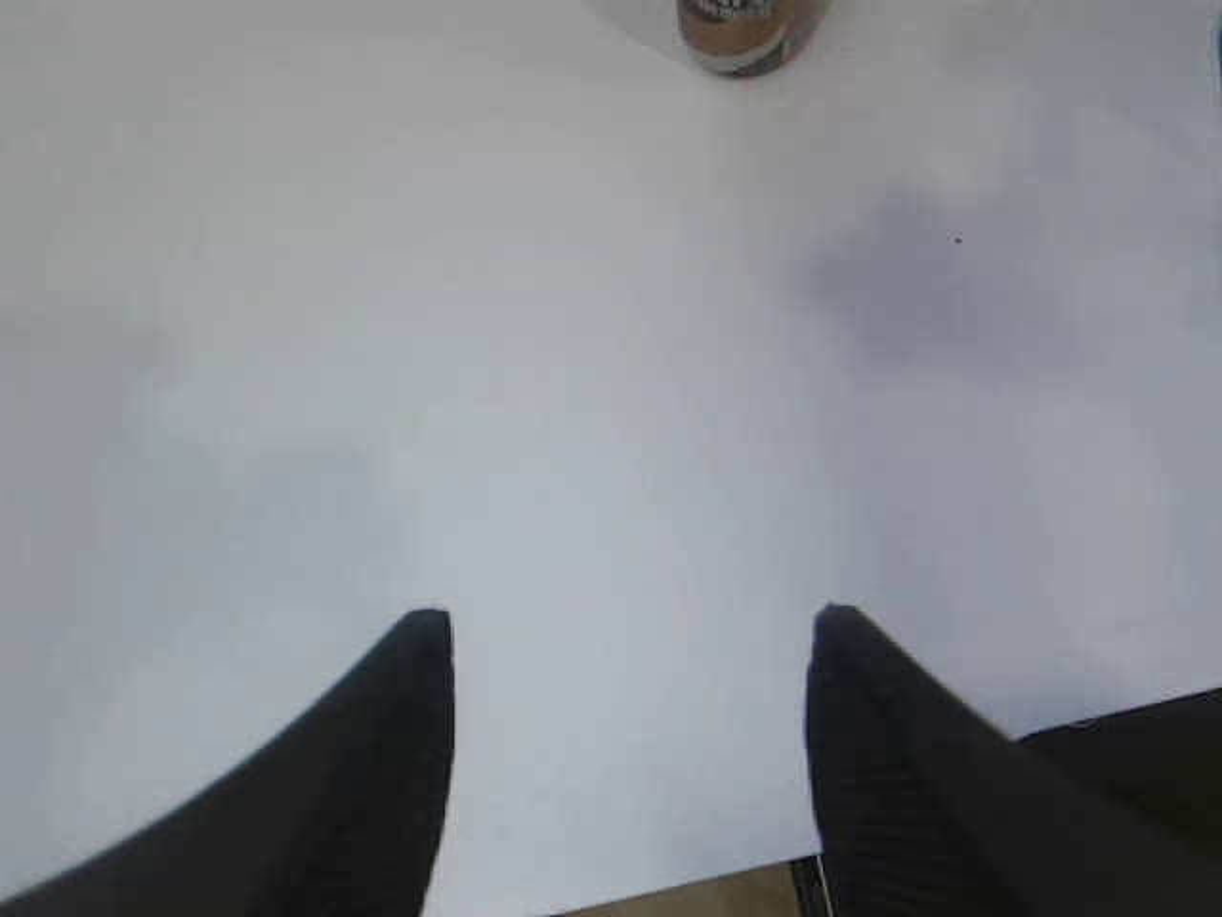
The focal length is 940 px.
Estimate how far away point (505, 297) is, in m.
0.406
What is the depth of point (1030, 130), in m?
0.392
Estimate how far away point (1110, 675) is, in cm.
35.7
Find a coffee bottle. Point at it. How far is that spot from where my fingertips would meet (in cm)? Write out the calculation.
Where the fingertips would meet: at (630, 675), depth ≈ 12.0 cm
Coffee bottle: at (736, 37), depth ≈ 37.4 cm
Forward = object depth - fingertip depth = 37.4 - 12.0 = 25.4 cm
Right of the fingertips ≈ 4.7 cm
Down from the fingertips ≈ -18.7 cm
Total distance = √(forward² + right² + down²) = √(25.4² + 4.7² + (-18.7)²) = 31.9 cm
